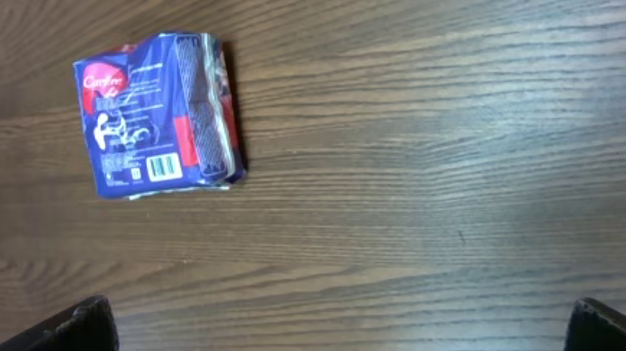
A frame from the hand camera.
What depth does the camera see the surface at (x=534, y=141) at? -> About 29 centimeters from the camera.
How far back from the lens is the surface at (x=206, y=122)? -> About 37 centimeters from the camera.
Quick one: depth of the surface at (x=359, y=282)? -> Estimated at 36 centimeters.
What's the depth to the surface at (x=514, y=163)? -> Maybe 30 centimeters.
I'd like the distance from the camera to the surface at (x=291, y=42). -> 37 centimeters.
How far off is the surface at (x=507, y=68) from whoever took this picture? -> The depth is 30 centimeters.
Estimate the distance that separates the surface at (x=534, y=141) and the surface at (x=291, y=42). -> Approximately 20 centimeters.
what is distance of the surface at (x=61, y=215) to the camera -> Looks like 52 centimeters.
